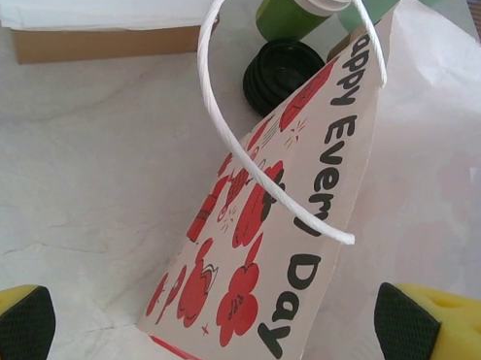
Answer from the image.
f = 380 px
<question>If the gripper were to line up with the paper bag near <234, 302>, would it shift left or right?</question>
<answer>right</answer>
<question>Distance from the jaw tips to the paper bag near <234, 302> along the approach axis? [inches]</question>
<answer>2.5</answer>
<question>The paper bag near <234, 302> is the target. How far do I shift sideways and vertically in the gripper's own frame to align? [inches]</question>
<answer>right 0.4, down 2.6</answer>
